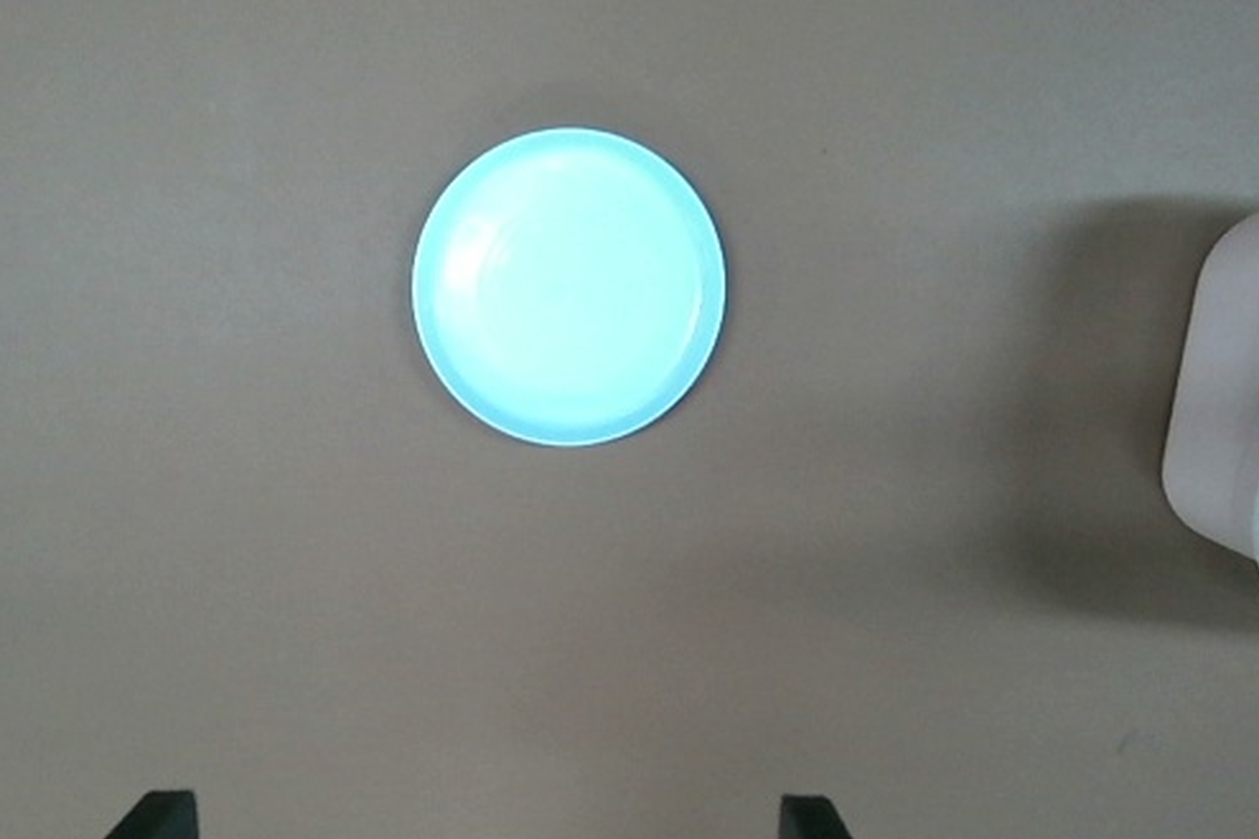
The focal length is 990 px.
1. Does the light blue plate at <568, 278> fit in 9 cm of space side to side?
No
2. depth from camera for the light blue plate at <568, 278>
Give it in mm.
The depth is 596 mm.
